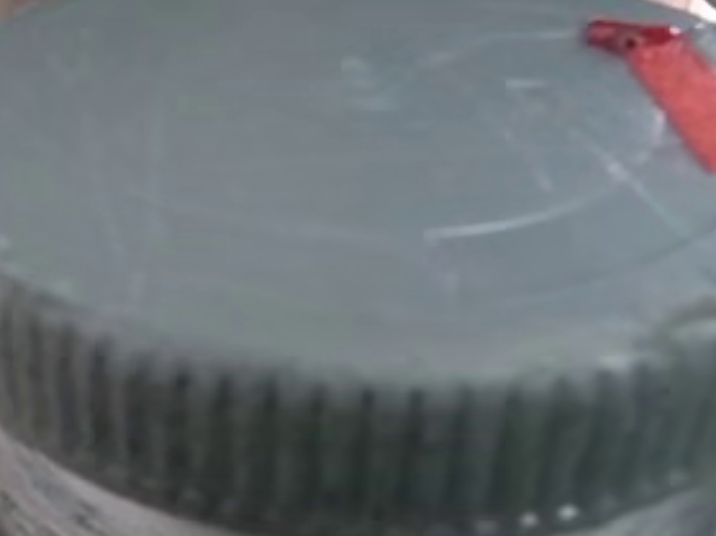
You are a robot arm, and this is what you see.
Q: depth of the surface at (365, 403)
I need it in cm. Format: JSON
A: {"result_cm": 5.1}
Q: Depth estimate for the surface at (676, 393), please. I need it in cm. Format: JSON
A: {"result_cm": 5.5}
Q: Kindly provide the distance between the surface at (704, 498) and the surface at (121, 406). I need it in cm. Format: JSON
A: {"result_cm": 3.3}
